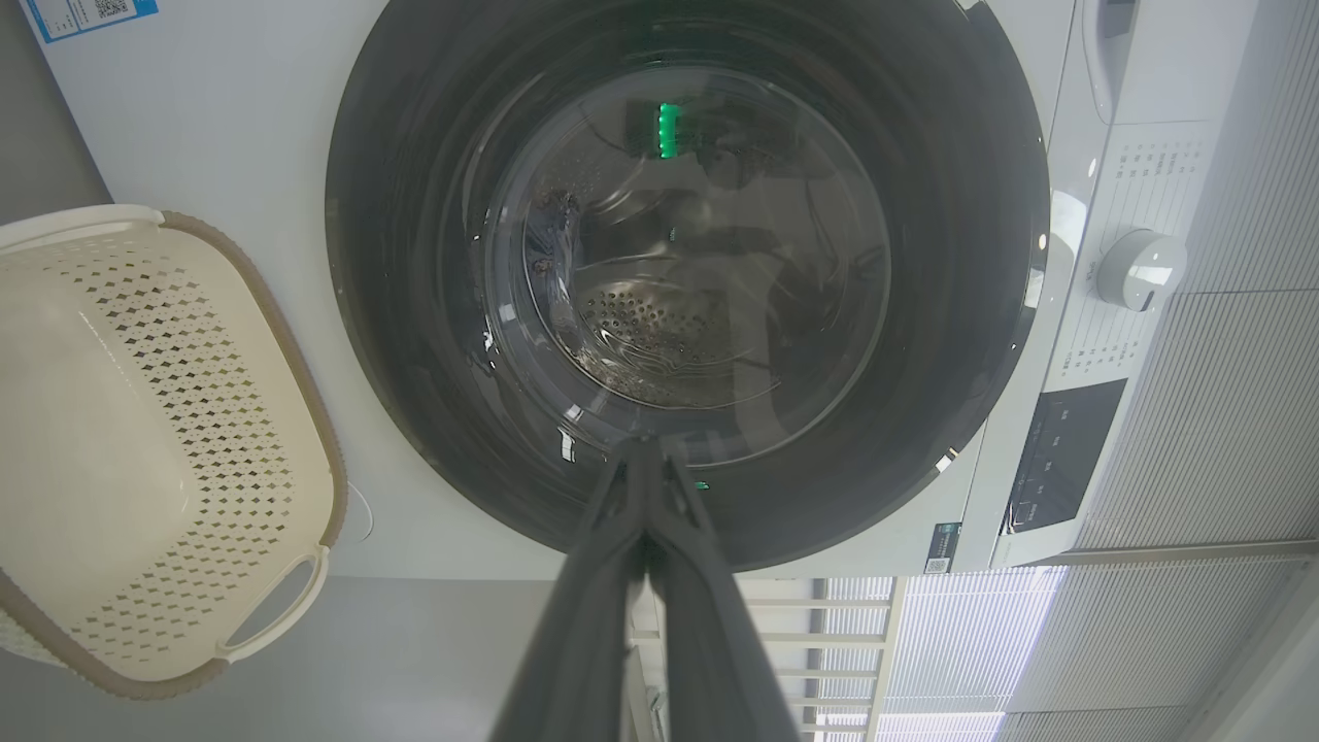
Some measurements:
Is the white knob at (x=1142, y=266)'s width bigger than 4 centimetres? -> Yes
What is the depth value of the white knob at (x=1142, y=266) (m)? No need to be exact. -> 0.34 metres
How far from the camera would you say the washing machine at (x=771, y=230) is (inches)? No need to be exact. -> 14 inches
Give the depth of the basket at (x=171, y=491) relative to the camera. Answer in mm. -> 437 millimetres
